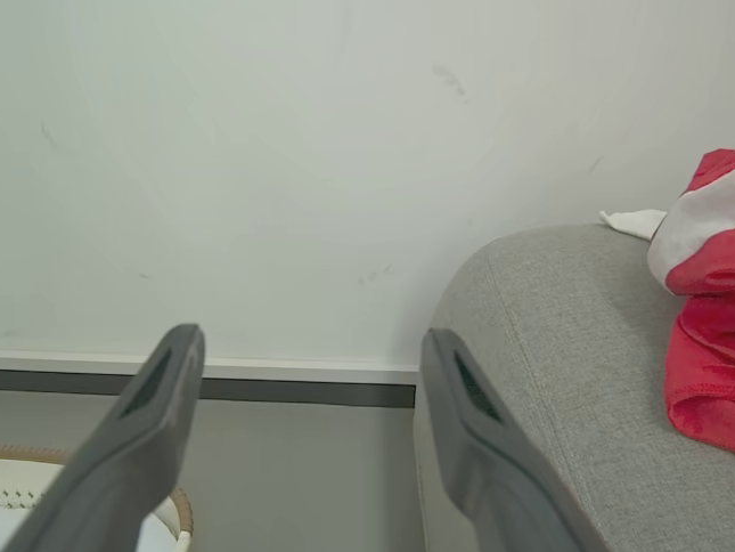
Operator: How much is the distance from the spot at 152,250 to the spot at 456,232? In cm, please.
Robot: 36.1 cm.
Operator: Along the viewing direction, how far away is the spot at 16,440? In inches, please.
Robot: 26.4 in.
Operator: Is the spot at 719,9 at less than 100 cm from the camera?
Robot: Yes.
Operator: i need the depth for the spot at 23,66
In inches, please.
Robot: 21.5 in.
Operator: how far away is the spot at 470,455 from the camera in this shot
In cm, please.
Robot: 8.0 cm.
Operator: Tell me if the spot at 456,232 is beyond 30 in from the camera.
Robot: No.
